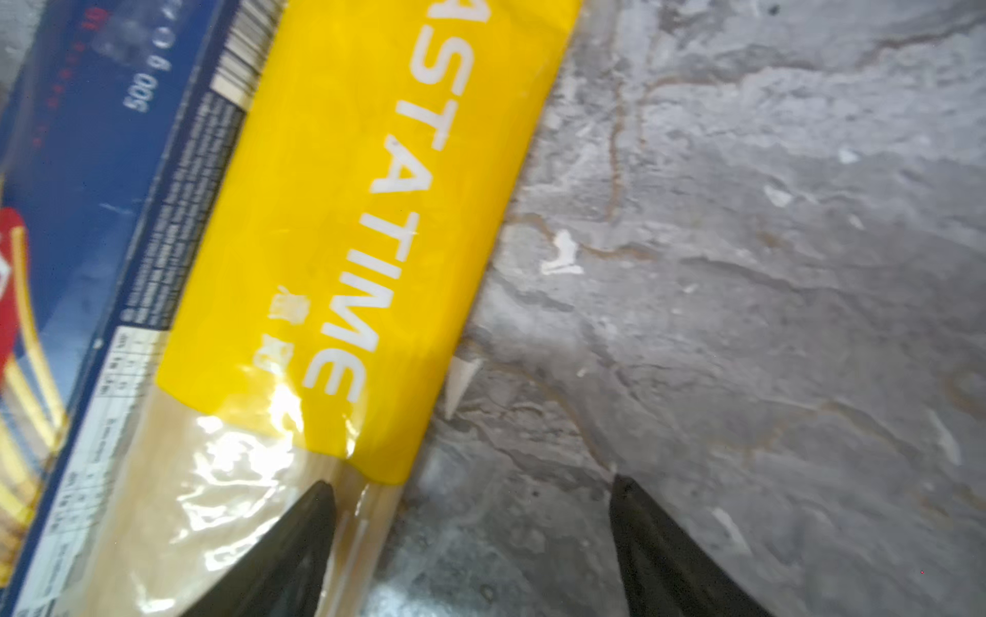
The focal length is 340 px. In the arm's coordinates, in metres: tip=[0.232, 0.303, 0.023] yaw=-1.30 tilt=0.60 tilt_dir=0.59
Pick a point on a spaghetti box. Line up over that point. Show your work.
Spaghetti box: pixel (125, 112)
Going straight down, the gripper lands at: (473, 481)
Gap right in the picture ≈ -0.087 m
Gap up in the picture ≈ 0.098 m
Picture right, in the arm's axes = (cos(yaw), sin(yaw)) = (cos(-1.30), sin(-1.30)) = (0.267, -0.964)
Picture up, in the arm's axes = (-sin(yaw), cos(yaw)) = (0.964, 0.267)
Move = gap right · picture right + gap up · picture up = -0.087 · (0.267, -0.964) + 0.098 · (0.964, 0.267) = (0.071, 0.110) m
Target = tip + move = (0.232, 0.303) + (0.071, 0.110) = (0.303, 0.413) m
Distance to move = √(0.071² + 0.110²) = 0.131 m
Lined up to begin with (within 0.02 m)? 0.131 ≥ 0.02, so no
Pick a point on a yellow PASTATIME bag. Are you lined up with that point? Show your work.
Yellow PASTATIME bag: pixel (378, 159)
Going straight down, the gripper lands at: (473, 481)
Gap right in the picture ≈ -0.020 m
Gap up in the picture ≈ 0.085 m
Picture right, in the arm's axes = (cos(yaw), sin(yaw)) = (cos(-1.30), sin(-1.30)) = (0.267, -0.964)
Picture up, in the arm's axes = (-sin(yaw), cos(yaw)) = (0.964, 0.267)
Move = gap right · picture right + gap up · picture up = -0.020 · (0.267, -0.964) + 0.085 · (0.964, 0.267) = (0.077, 0.042) m
Target = tip + move = (0.232, 0.303) + (0.077, 0.042) = (0.309, 0.345) m
Distance to move = √(0.077² + 0.042²) = 0.088 m
Lined up (within 0.02 m)? 0.088 ≥ 0.02, so no
